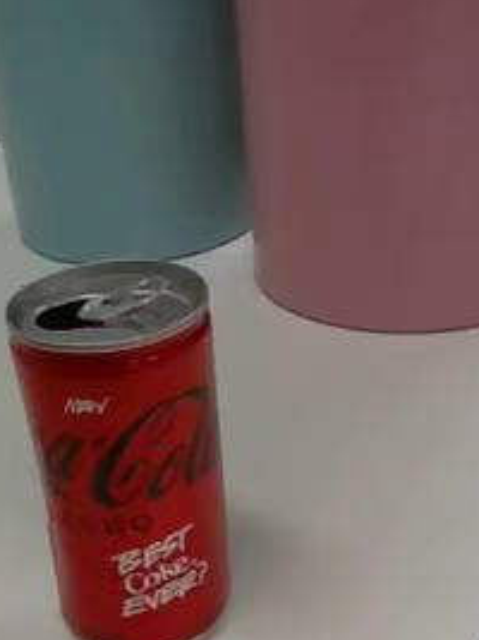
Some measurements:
camera-to-point at 94,252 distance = 20.7 in
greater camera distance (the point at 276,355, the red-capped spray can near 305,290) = not in frame
measured depth of the point at 209,324 = 9.4 in
can in view = yes
